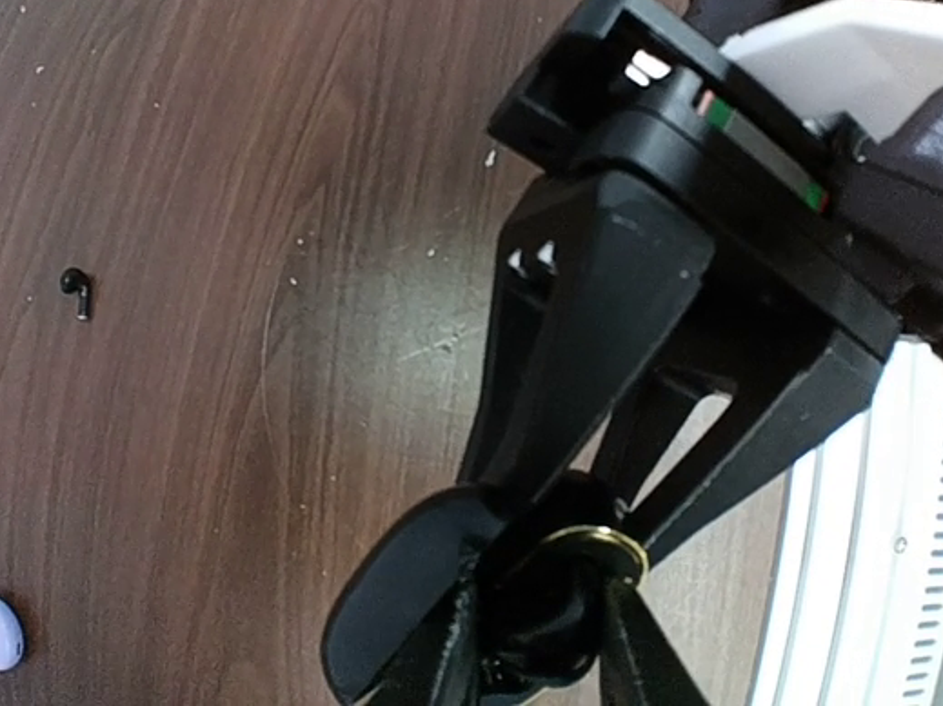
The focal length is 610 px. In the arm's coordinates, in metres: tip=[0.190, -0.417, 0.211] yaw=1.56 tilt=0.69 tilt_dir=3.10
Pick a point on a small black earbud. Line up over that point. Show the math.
Small black earbud: pixel (73, 280)
Going straight down, the gripper lands at: (528, 506)
Gap right in the image ≈ -0.269 m
Gap up in the image ≈ 0.106 m
Image right, in the arm's axes = (cos(yaw), sin(yaw)) = (cos(1.56), sin(1.56)) = (0.011, 1.000)
Image up, in the arm's axes = (-sin(yaw), cos(yaw)) = (-1.000, 0.011)
Move = gap right × image right + gap up × image up = -0.269 × (0.011, 1.000) + 0.106 × (-1.000, 0.011) = (-0.109, -0.268) m
New position = tip + move = (0.190, -0.417) + (-0.109, -0.268) = (0.081, -0.685) m
Distance to move = √((-0.109)² + (-0.268)²) = 0.289 m
Lined up before the move (within 0.02 m)? 0.289 ≥ 0.02, so no
